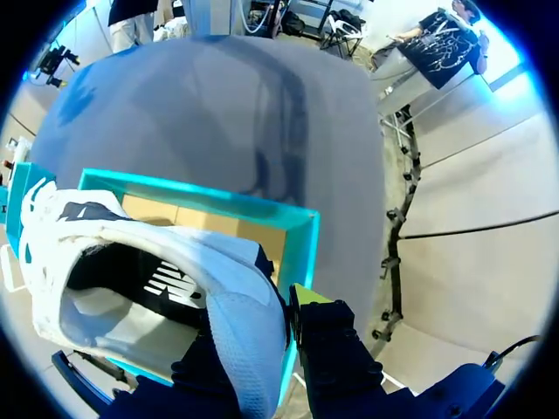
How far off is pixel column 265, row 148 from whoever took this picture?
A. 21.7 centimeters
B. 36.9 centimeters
B
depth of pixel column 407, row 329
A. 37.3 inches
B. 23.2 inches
A
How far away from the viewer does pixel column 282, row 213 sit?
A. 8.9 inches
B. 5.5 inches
A
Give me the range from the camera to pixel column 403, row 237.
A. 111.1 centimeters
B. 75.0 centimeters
A
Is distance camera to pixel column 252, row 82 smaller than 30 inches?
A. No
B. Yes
B
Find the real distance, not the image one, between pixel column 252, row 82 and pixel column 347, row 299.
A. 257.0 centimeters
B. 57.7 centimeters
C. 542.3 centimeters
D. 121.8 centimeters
B
